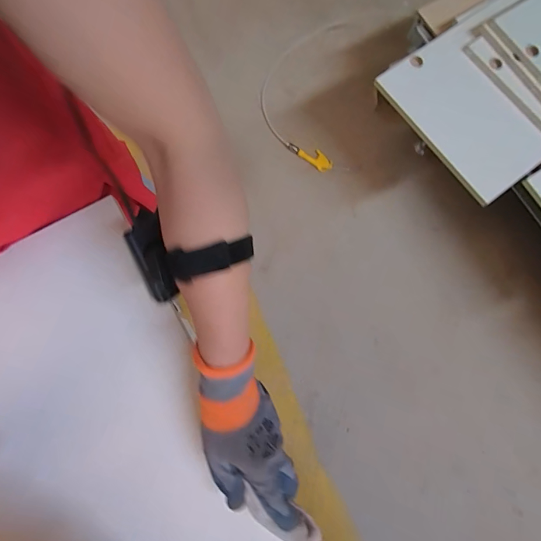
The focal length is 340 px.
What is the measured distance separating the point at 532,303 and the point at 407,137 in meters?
0.736

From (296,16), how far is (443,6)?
0.609 metres

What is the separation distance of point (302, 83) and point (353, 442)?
128.3 cm

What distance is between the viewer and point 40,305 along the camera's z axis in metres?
0.467

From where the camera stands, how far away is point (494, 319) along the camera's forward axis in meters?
1.220

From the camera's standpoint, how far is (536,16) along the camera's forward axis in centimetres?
96.9

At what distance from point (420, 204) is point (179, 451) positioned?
1.176 meters

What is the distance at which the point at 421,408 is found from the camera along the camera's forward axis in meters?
1.071

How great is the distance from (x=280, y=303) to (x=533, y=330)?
34.87 inches

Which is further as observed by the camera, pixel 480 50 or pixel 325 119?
pixel 325 119

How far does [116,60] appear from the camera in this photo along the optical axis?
0.180 metres

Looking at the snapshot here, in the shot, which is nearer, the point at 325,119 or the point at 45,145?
the point at 45,145

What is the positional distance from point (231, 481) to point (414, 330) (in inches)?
41.12

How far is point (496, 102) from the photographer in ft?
2.922

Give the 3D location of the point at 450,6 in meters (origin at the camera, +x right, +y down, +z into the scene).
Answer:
(0.572, -0.839, 1.094)

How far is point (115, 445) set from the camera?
408mm

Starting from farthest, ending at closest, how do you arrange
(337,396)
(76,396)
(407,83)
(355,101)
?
(355,101) > (337,396) > (407,83) > (76,396)

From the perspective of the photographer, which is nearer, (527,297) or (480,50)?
(480,50)

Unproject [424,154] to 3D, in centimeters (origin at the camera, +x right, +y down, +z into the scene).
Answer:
(56.3, -42.6, 126.0)

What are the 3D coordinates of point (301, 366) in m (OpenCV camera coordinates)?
(0.108, 0.331, 1.188)

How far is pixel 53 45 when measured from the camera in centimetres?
17.4

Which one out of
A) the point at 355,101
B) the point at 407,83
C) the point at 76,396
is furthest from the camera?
the point at 355,101

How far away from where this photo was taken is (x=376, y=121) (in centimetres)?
126.4
